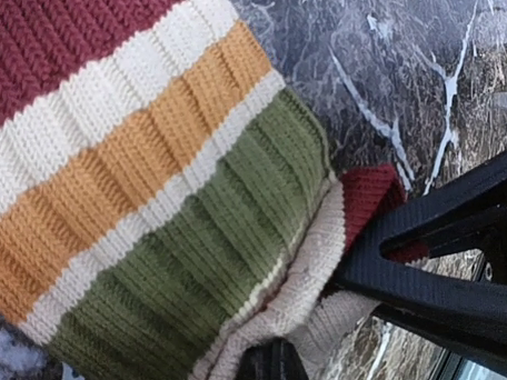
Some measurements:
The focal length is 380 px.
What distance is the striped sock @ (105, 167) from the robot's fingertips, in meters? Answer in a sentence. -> The distance from the fingertips to the striped sock @ (105, 167) is 0.064 m.
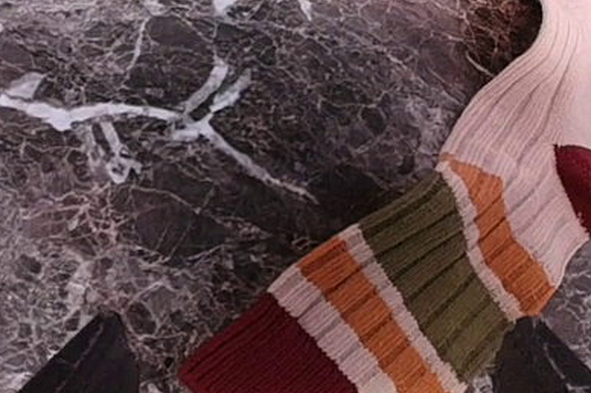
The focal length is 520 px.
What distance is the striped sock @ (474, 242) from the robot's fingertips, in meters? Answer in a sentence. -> The distance from the fingertips to the striped sock @ (474, 242) is 0.118 m.
